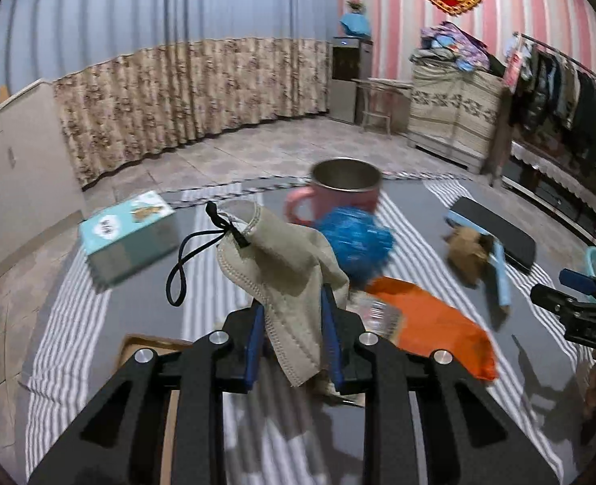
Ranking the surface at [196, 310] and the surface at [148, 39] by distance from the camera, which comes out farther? the surface at [148, 39]
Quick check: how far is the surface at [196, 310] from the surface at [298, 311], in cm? ~12.5 cm
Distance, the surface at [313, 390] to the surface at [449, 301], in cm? ~15.2 cm
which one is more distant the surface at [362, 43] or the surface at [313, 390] the surface at [362, 43]
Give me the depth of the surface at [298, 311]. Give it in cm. ~11.5 cm
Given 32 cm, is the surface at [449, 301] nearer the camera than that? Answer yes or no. yes
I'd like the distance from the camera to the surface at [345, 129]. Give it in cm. ~231.1 cm
